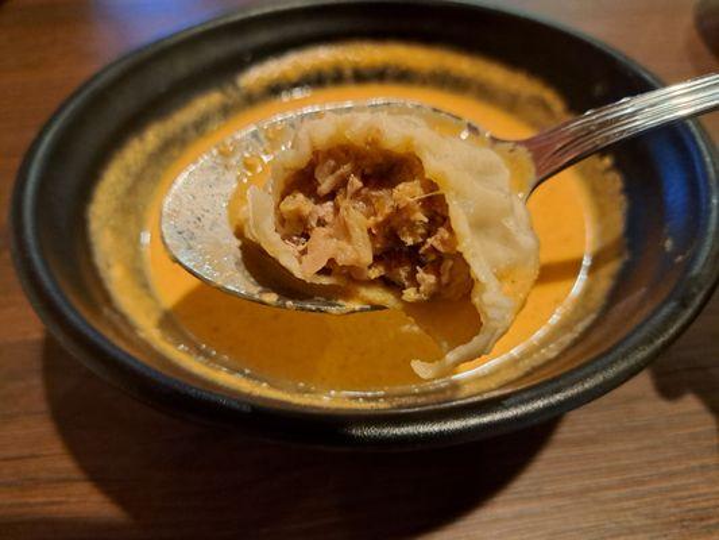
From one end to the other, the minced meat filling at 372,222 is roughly 34 mm.
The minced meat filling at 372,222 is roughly 22 mm across.
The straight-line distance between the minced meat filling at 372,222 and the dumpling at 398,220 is 4 mm.
